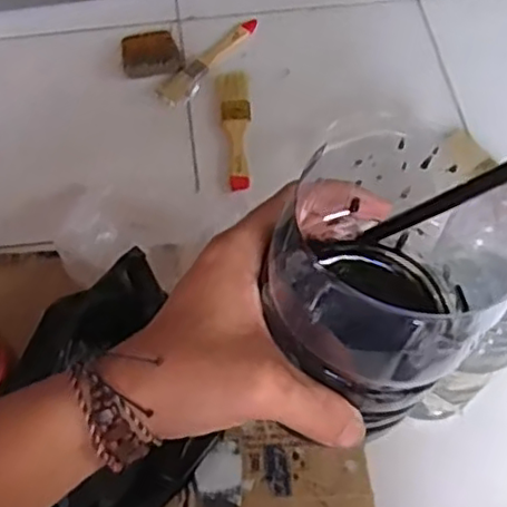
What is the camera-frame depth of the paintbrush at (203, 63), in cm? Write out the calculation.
Opposite edges: (168, 104), (254, 18)
True size across the view ≈ 14.3 cm
Apparent size = sqrt((254 - 168)^2 + (104 - 18)^2) = 122 px
Focal length ≈ 700 px
Depth = focal length * true size / apparent size = 700 * 14.3 / 122 = 82.0 cm
